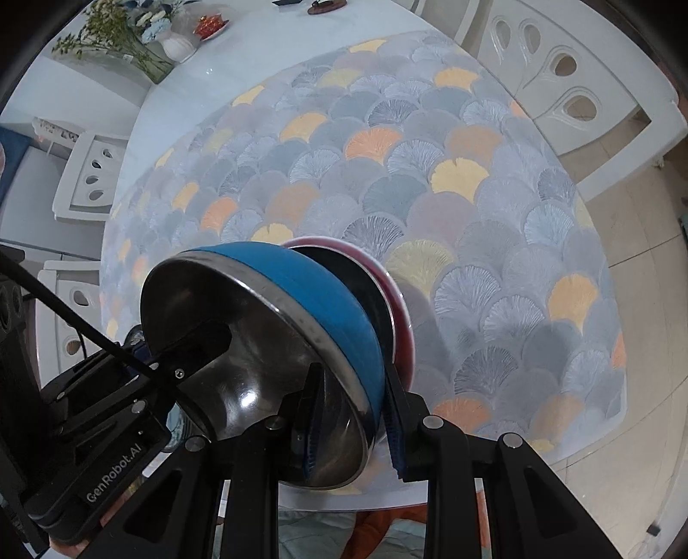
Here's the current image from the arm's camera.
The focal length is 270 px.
Judge whether the spot at pixel column 160, row 325 lies more than 0.3 metres away from the camera. Return a boolean.
Answer: false
What depth does the camera see the spot at pixel column 256, row 123 at?
Answer: about 0.277 metres
Please determine how far apart the spot at pixel column 160, row 325 and the spot at pixel column 418, row 104 are.
Answer: about 0.301 metres
Taking depth into account, what's the distance between the spot at pixel column 290, row 211 and the spot at pixel column 283, row 281?
Answer: about 0.184 metres
